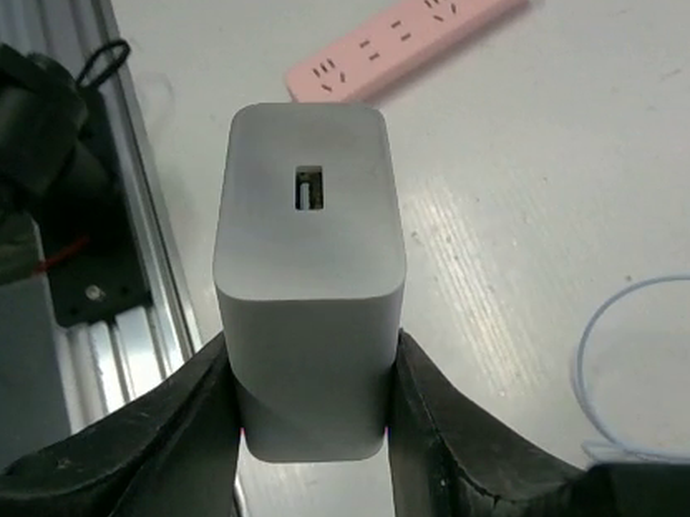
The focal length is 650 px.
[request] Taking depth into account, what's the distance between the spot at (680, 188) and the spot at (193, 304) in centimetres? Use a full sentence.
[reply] The 3D distance between the spot at (680, 188) and the spot at (193, 304) comes to 34.4 centimeters.
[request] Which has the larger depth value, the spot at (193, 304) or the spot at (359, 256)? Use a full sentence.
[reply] Of the pair the spot at (193, 304) and the spot at (359, 256), the one farther out is the spot at (193, 304).
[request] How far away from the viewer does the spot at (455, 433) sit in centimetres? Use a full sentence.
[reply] The spot at (455, 433) lies at roughly 8.7 centimeters from the camera.
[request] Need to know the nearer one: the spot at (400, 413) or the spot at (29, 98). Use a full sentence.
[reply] From the camera's viewpoint, the closer of the spot at (400, 413) and the spot at (29, 98) is the spot at (400, 413).
